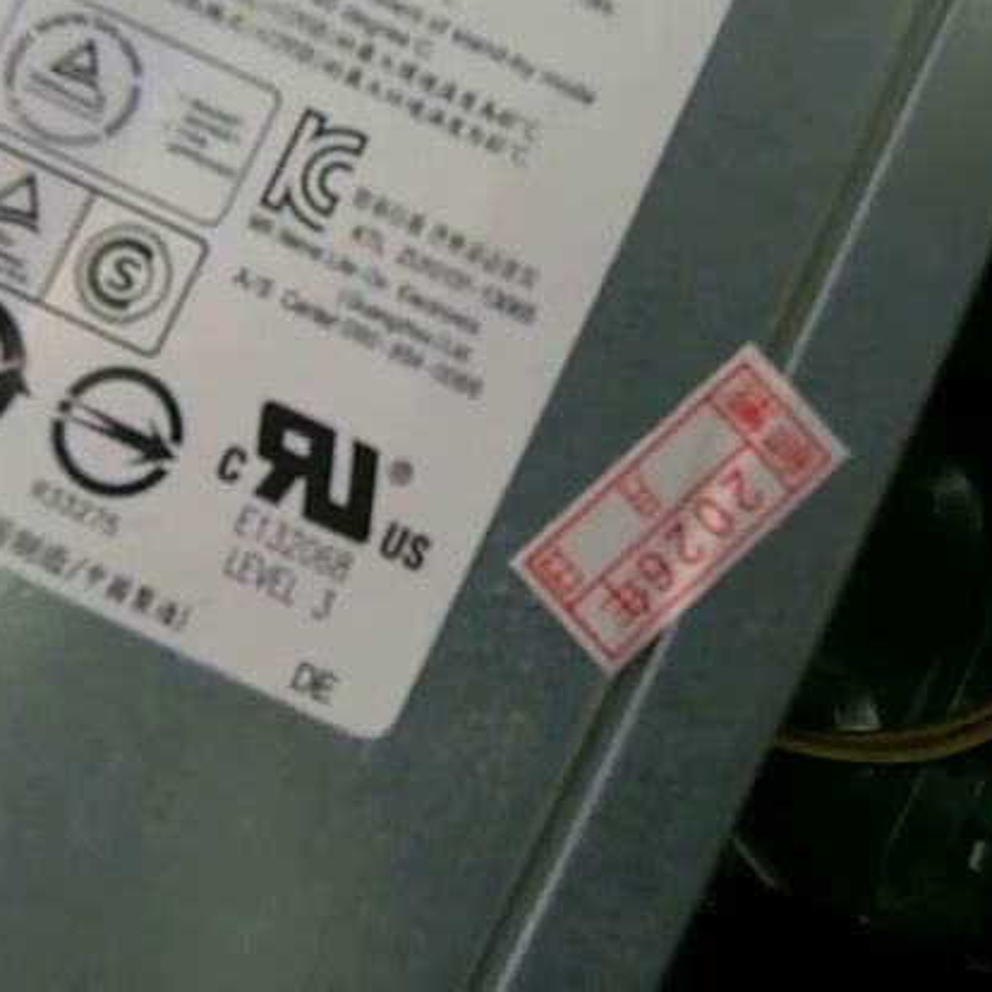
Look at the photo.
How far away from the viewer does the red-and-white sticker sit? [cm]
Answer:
~4.3 cm
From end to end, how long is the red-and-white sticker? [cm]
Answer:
~1.5 cm
